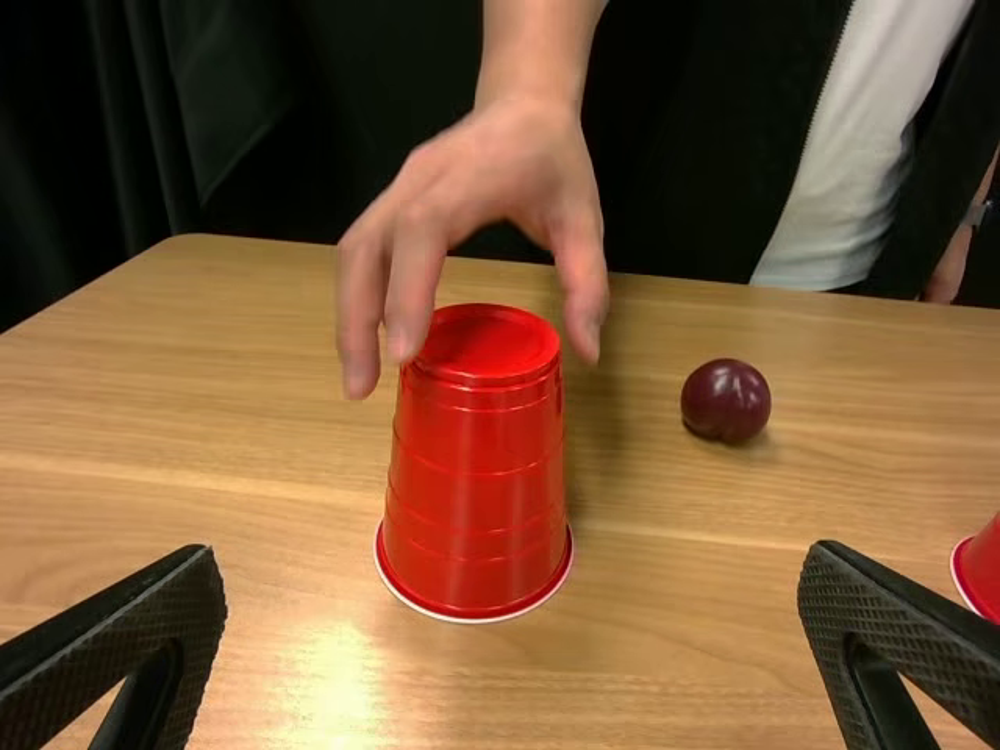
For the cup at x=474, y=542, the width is 7.0 cm.
